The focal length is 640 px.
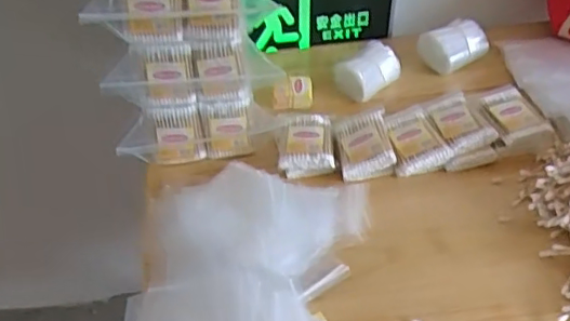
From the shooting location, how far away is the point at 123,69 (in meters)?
0.644

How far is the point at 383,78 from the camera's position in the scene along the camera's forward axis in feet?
2.546

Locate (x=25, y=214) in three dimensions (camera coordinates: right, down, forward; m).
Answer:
(-0.633, 0.132, 1.550)

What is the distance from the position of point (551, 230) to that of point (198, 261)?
1.113 feet

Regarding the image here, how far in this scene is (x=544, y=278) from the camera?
1.890 ft

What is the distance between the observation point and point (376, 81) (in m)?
0.773

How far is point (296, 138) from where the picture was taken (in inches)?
26.91

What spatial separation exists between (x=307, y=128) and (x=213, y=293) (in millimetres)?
225

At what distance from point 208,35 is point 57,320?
30.11 inches

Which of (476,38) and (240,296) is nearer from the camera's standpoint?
(240,296)

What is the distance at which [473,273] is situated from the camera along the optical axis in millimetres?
585

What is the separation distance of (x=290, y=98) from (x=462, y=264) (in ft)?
0.953

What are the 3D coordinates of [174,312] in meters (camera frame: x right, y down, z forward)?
(-0.097, 0.134, 0.556)

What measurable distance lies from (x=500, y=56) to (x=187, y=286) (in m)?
0.510

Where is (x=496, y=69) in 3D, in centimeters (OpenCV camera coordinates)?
(27.2, -11.7, 81.7)

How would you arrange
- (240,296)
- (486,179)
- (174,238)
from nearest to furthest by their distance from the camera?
1. (240,296)
2. (174,238)
3. (486,179)

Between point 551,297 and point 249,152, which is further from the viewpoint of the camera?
point 249,152

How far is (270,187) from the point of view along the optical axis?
0.643 m

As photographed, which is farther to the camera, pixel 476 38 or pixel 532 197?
pixel 476 38

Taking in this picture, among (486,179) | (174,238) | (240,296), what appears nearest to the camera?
(240,296)

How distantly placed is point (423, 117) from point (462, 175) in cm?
7.6

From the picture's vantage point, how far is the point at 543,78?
75.1 centimetres

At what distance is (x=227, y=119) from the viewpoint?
27.07 inches
